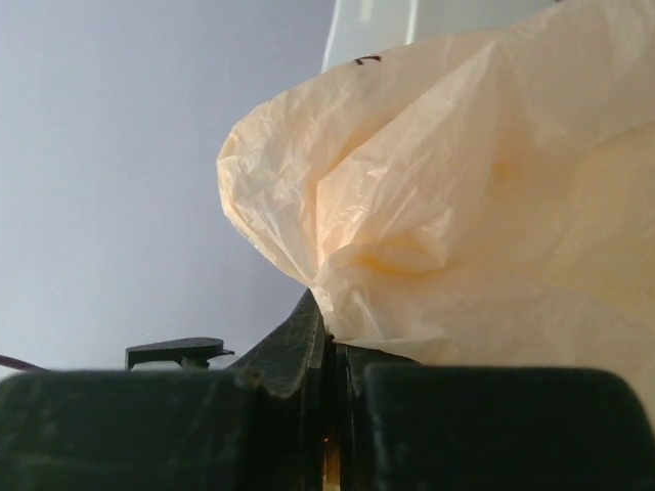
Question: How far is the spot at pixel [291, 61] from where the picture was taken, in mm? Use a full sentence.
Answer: In camera coordinates, the spot at pixel [291, 61] has a depth of 753 mm.

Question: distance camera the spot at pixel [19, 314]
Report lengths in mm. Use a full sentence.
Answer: In this image, the depth of the spot at pixel [19, 314] is roughly 686 mm.

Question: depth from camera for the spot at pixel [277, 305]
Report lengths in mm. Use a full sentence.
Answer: The photo places the spot at pixel [277, 305] at a depth of 758 mm.

